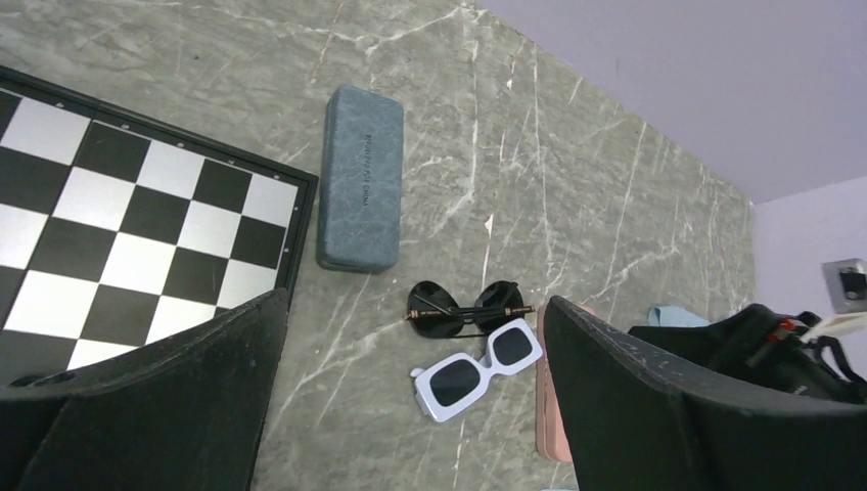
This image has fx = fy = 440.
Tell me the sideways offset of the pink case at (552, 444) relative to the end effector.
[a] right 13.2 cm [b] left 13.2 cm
a
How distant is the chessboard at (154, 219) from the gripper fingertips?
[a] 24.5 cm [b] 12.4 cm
a
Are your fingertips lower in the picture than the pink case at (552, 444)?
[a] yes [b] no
b
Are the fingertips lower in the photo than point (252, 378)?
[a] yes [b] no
b
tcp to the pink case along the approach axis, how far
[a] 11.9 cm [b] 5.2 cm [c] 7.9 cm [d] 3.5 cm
b
